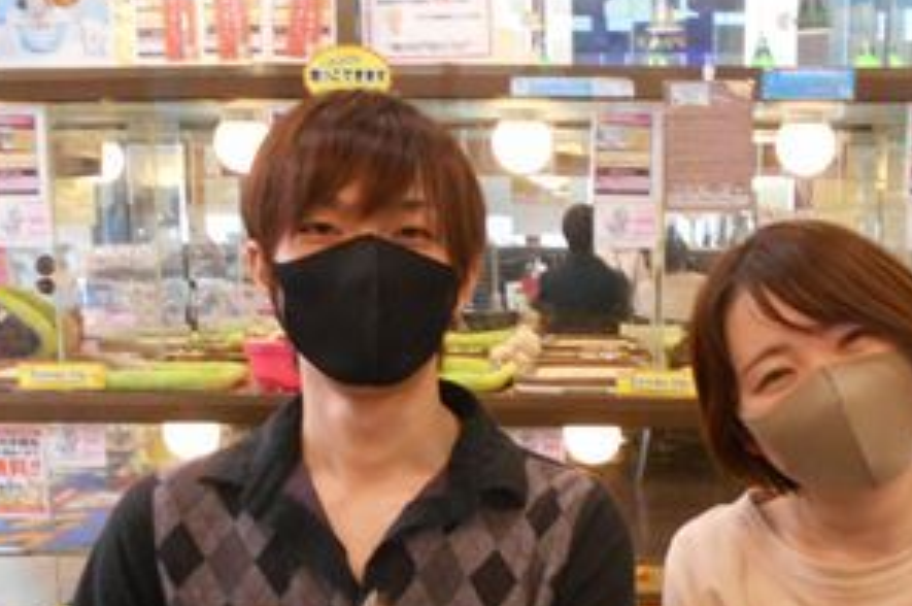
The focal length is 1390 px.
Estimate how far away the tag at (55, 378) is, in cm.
313.8
